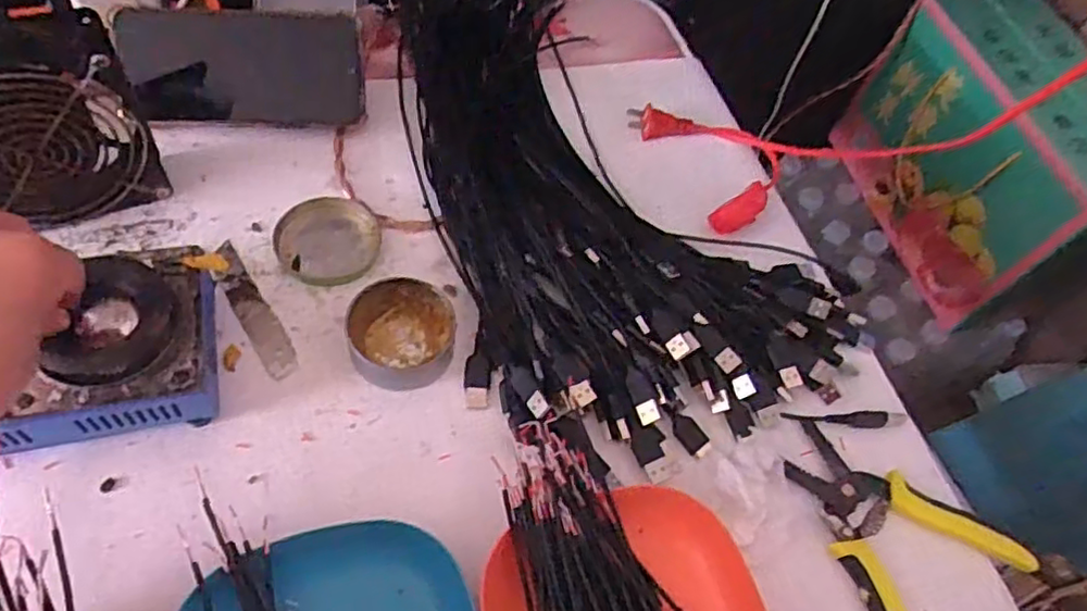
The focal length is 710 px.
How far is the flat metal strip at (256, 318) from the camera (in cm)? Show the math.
Edge pixels: (216, 250), (289, 374)
True size ≈ 8.9 cm
Apparent size = √((289 − 216)² + (374 − 250)²) = 144 px
Distance = focal length × true size / apparent size = 710 × 8.9 / 144 = 43.9 cm
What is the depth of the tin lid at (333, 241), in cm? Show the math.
Edge pixels: (272, 241), (381, 241)
True size ≈ 7.3 cm
Apparent size = 381 − 272 = 109 px
Distance = focal length × true size / apparent size = 710 × 7.3 / 109 = 47.6 cm
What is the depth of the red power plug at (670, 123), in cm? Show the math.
Edge pixels: (626, 111), (705, 127)
True size ≈ 6.4 cm
Apparent size = √((705 − 626)² + (127 − 111)²) = 81 px
Distance = focal length × true size / apparent size = 710 × 6.4 / 81 = 56.1 cm
